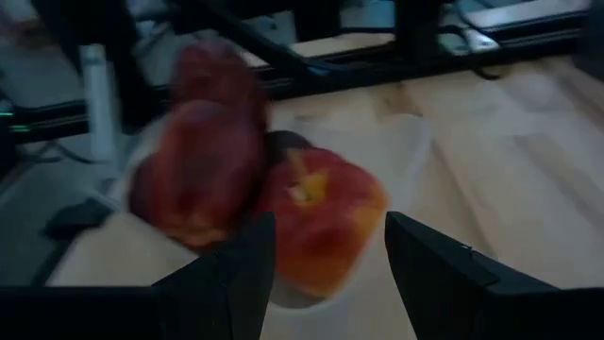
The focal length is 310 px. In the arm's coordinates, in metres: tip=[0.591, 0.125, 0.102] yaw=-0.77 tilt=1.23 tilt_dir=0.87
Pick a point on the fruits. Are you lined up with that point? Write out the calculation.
Fruits: pixel (316, 217)
Spot straight below the gripper: (359, 337)
Gap right in the image ~ -0.010 m
Gap up in the image ~ 0.024 m
Image right, in the arm's axes = (cos(yaw), sin(yaw)) = (cos(-0.77), sin(-0.77)) = (0.718, -0.696)
Image up, in the arm's axes = (-sin(yaw), cos(yaw)) = (0.696, 0.718)
Move = gap right * image right + gap up * image up = -0.010 * (0.718, -0.696) + 0.024 * (0.696, 0.718) = (0.010, 0.024) m
New position = tip + move = (0.591, 0.125) + (0.010, 0.024) = (0.601, 0.149) m
Distance to move = sqrt(0.010**2 + 0.024**2) = 0.026 m
Lined up (within 0.02 m)? 0.026 >= 0.02, so no
